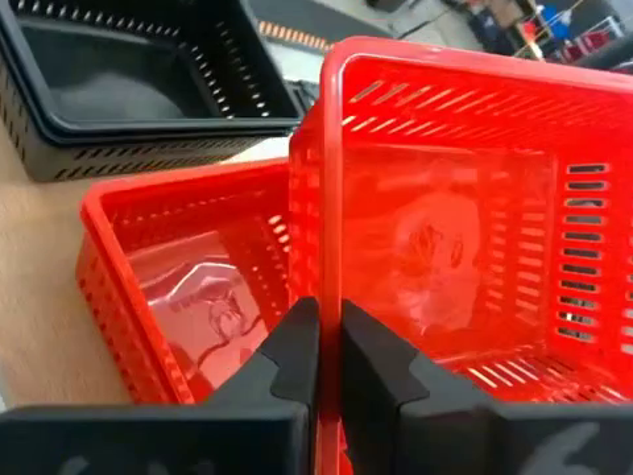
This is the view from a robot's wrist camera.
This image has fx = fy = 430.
Depth estimate for the red basket at pixel (170, 297), please. (in m) Just the number.
Answer: 0.22
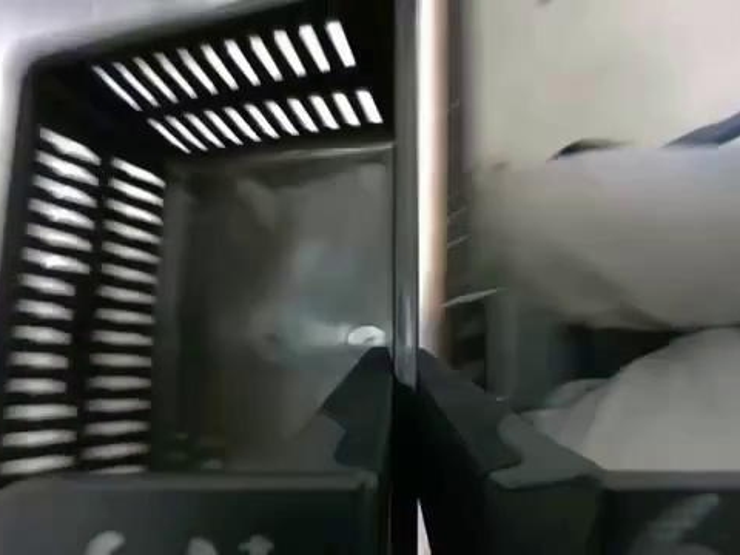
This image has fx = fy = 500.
Depth estimate for the black slotted basket at pixel (211, 278), please. (in m) Just the number.
Answer: 0.20
